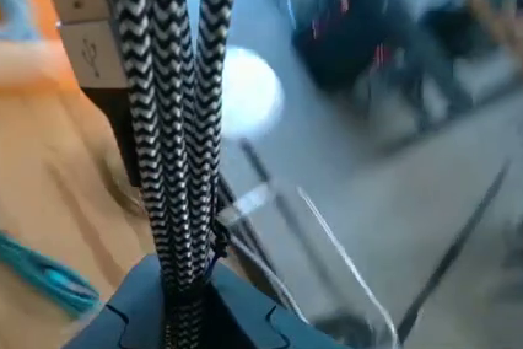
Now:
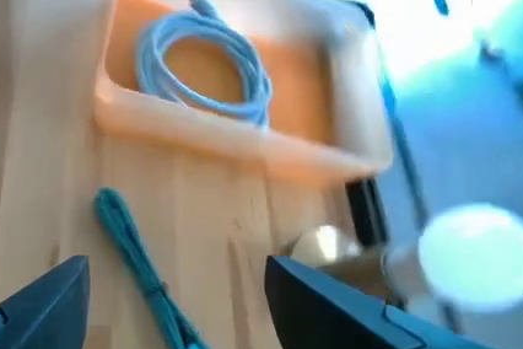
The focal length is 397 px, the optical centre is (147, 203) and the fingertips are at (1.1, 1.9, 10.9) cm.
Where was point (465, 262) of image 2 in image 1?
[237, 99]
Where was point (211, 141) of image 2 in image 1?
out of view
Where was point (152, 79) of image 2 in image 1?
out of view
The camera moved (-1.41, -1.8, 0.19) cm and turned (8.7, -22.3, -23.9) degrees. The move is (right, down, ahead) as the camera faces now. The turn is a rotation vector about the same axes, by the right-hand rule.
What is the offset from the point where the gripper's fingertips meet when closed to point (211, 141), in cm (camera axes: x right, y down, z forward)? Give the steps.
Same point in image 1: out of view, so can't triangulate
Depth ≈ 32.3 cm
Right of the camera = (x - centre x) * depth / focal length = (211 - 147) * 32.3 / 397 = 5.2 cm
Down from the camera = (y - centre y) * depth / focal length = (141 - 203) * 32.3 / 397 = -5.0 cm
Offset = (right, down, depth) - fingertips = (5.2, -5.0, 32.3) - (1.1, 1.9, 10.9) = (4.1, -6.9, 21.4) cm
If I closed now, would that point be between the fingertips? no
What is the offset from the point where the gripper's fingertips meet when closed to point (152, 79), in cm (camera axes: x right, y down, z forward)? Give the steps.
Same point in image 1: out of view, so can't triangulate
Depth ≈ 33.8 cm
Right of the camera = (x - centre x) * depth / focal length = (152 - 147) * 33.8 / 397 = 0.4 cm
Down from the camera = (y - centre y) * depth / focal length = (79 - 203) * 33.8 / 397 = -10.6 cm
Offset = (right, down, depth) - fingertips = (0.4, -10.6, 33.8) - (1.1, 1.9, 10.9) = (-0.7, -12.5, 22.9) cm
If I closed now, would that point be between the fingertips? no
